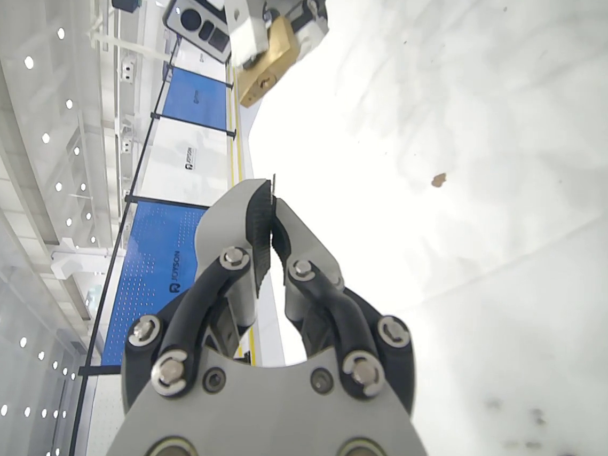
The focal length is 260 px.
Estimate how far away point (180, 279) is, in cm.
215.3
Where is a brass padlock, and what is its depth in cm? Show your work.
Position in the image: (264, 69)
Edges: (239, 103), (292, 30)
Apparent span = sqrt((292 - 239)^2 + (103 - 30)^2) = 90 px
True span ≈ 4.8 cm
Distance = focal length * true span / apparent span = 260 * 4.8 / 90 = 13.9 cm
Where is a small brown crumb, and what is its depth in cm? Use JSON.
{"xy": [437, 180], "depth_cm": 22.3}
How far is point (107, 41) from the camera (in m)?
4.473
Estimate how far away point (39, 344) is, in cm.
434.7
